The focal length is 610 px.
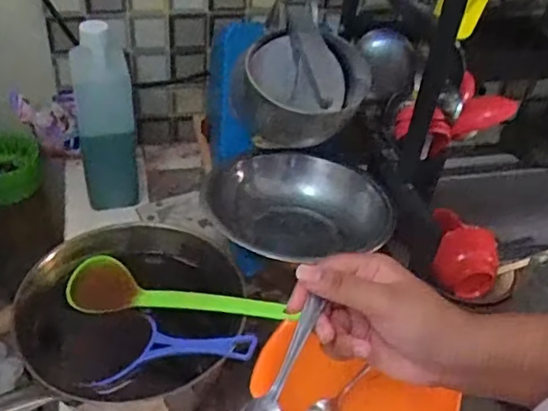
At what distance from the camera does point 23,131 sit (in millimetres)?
806

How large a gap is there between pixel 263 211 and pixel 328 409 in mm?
207

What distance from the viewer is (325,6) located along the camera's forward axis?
790 mm

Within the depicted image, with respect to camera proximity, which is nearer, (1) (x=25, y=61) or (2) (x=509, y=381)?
(2) (x=509, y=381)

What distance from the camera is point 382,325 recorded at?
39.3 centimetres

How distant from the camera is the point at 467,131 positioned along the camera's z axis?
1.954 feet

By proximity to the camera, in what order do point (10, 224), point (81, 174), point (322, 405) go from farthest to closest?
point (10, 224) > point (81, 174) > point (322, 405)

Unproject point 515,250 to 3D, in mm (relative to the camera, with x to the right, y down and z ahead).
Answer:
(338, 63, 867)

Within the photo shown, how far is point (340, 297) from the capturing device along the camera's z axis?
391 mm

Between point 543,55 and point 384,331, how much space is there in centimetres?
64.4

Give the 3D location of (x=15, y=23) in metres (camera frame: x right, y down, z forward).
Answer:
(-0.304, -0.214, 0.700)

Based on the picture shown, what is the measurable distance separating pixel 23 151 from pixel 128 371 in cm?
46.1

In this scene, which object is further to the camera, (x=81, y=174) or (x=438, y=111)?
(x=81, y=174)

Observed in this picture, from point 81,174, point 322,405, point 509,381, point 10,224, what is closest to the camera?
point 509,381

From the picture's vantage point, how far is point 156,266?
0.593 m

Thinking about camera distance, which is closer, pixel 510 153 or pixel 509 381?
pixel 509 381

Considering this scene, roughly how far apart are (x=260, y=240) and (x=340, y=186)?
101 mm

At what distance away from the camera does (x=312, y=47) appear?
1.790 ft

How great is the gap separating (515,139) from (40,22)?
2.438 feet

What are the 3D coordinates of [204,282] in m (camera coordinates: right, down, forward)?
(-0.068, 0.075, 0.588)

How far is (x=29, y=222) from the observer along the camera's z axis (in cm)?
82.5

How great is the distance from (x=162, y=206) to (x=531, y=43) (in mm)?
548

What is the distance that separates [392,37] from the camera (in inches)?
24.40
